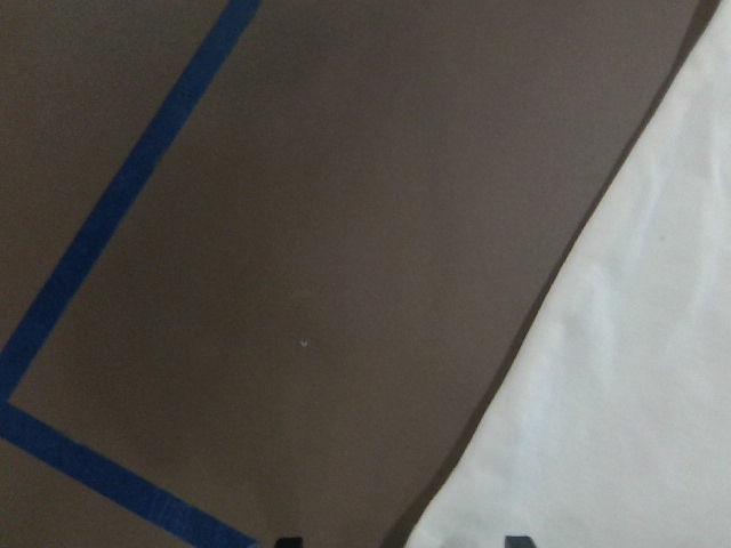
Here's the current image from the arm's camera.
**Question:** For this image, determine the depth of the surface at [545, 416]. I need it in centimetres.
**Answer:** 17.1 centimetres

**Question:** What's the distance from my viewpoint to the surface at [409, 123] (centimetres)?
**Answer:** 18.3 centimetres

**Question:** How long would a straight line from the surface at [227, 153] to the surface at [159, 153] be (centimetres)?
**Answer:** 2.3 centimetres

**Question:** The surface at [418, 474]: less than 30 centimetres from camera?
**Answer:** yep

**Question:** camera to the surface at [159, 153] distance pls
I need it in centimetres.
**Answer:** 17.7 centimetres

**Question:** Give the depth of the surface at [403, 417] relative to the camera. I need it in centimetres.
**Answer:** 17.0 centimetres

**Question:** Is the gap between the camera and the surface at [621, 163] smaller than 14 centimetres?
**Answer:** nope

**Question:** Say the depth of the surface at [227, 153]. I need it in centimetres.
**Answer:** 17.8 centimetres

